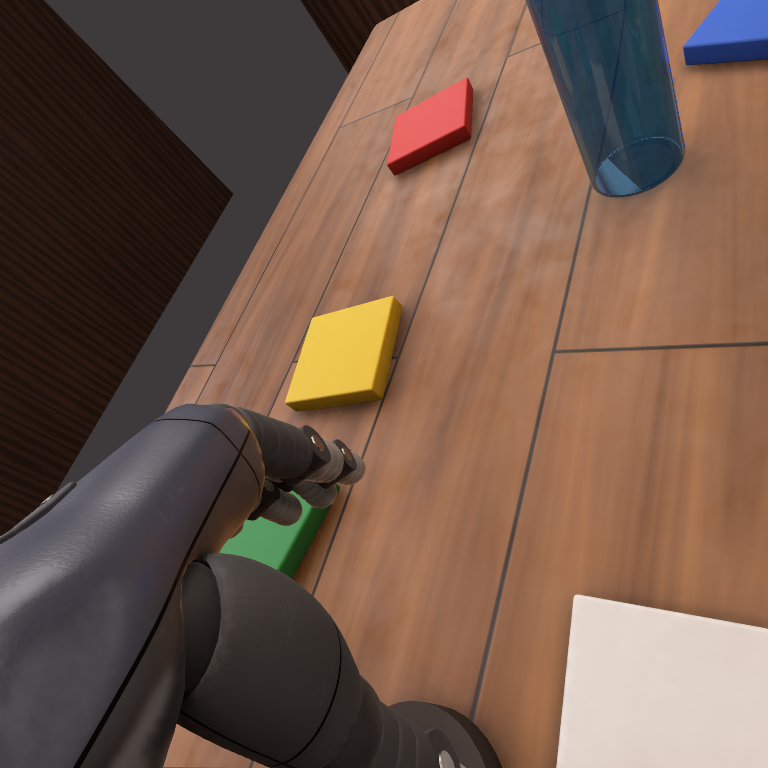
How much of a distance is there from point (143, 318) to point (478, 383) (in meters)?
2.819

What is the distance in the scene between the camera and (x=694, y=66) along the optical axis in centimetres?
38.2

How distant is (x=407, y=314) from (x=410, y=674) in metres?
0.253

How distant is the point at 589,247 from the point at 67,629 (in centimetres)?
35.5

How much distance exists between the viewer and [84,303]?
8.405 ft

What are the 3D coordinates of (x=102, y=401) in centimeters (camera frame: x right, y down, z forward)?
(-141.8, 8.8, 262.8)

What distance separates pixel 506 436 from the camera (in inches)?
12.17

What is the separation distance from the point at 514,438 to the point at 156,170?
310.4cm

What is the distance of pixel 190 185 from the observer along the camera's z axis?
3.006 m

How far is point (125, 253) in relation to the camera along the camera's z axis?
271.7 centimetres

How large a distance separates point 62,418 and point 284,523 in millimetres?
2712

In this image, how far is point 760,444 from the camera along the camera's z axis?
235 mm

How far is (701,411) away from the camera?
25.6 centimetres

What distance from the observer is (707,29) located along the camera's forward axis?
37.1 cm

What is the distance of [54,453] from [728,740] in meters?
2.834

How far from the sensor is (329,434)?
0.395 meters

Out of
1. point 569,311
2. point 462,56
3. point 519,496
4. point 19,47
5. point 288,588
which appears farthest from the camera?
point 19,47

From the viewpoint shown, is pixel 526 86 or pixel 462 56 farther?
pixel 462 56

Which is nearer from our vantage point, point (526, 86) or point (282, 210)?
point (526, 86)

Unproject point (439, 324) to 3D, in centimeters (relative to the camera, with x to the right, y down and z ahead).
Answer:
(4.2, -4.5, 39.1)

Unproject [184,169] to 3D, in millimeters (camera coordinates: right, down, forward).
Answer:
(-1138, -1224, 2977)

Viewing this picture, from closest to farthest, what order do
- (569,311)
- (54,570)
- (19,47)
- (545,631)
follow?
(54,570) → (545,631) → (569,311) → (19,47)

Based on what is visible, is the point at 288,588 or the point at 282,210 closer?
the point at 288,588
